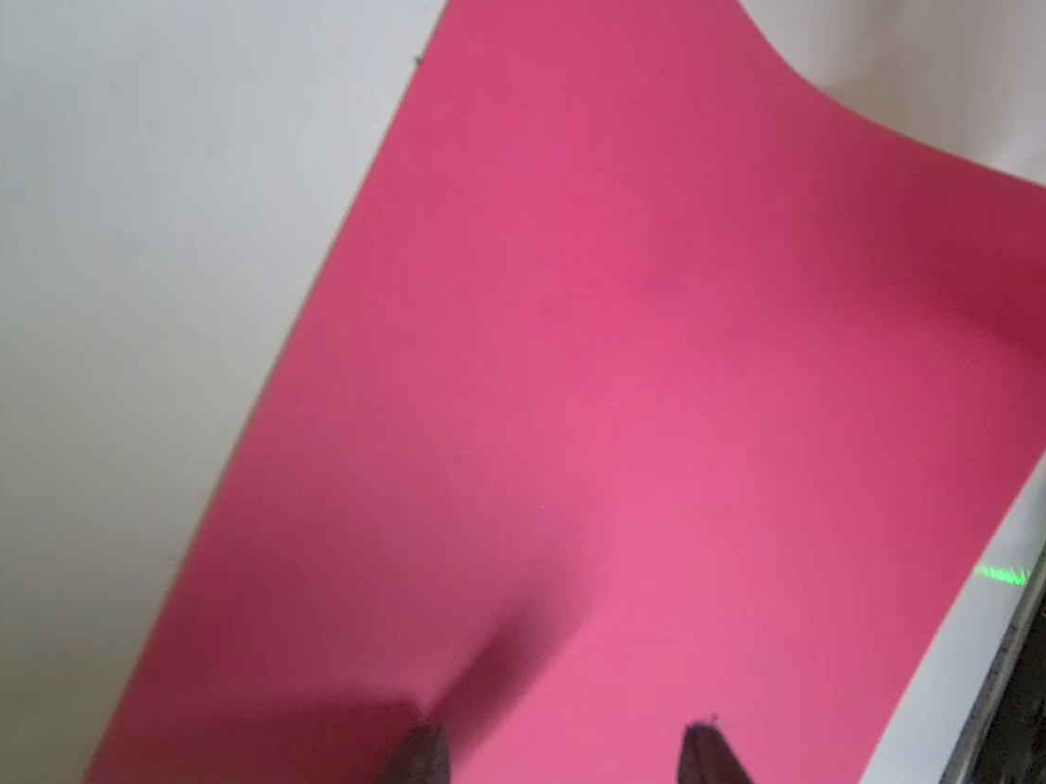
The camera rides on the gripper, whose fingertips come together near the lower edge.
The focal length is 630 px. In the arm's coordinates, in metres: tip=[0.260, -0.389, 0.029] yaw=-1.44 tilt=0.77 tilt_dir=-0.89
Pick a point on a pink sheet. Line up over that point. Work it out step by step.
Pink sheet: pixel (663, 407)
Spot straight below the gripper: (507, 713)
Offset right in the picture ≈ 0.031 m
Offset up in the picture ≈ 0.047 m
Picture right, in the arm's axes = (cos(yaw), sin(yaw)) = (cos(-1.44), sin(-1.44)) = (0.130, -0.991)
Picture up, in the arm's axes = (-sin(yaw), cos(yaw)) = (0.991, 0.130)
Move = offset right * picture right + offset up * picture up = 0.031 * (0.130, -0.991) + 0.047 * (0.991, 0.130) = (0.051, -0.025) m
New position = tip + move = (0.260, -0.389) + (0.051, -0.025) = (0.311, -0.414) m
Distance to move = sqrt(0.051^2 + (-0.025)^2) = 0.057 m
Lined up to begin with (within 0.02 m)? 0.057 >= 0.02, so no
